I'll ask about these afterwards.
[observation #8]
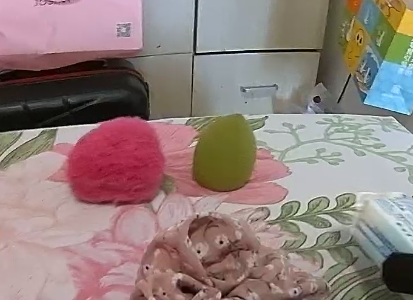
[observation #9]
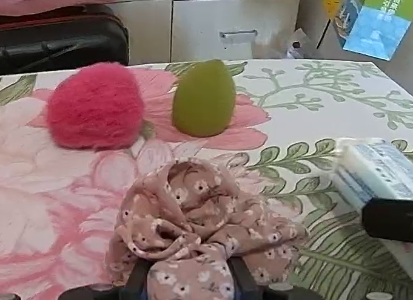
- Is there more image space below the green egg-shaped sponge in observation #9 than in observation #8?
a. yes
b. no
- a
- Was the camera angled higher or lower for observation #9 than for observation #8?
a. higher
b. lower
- b
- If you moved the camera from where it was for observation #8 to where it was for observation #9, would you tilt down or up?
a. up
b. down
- b
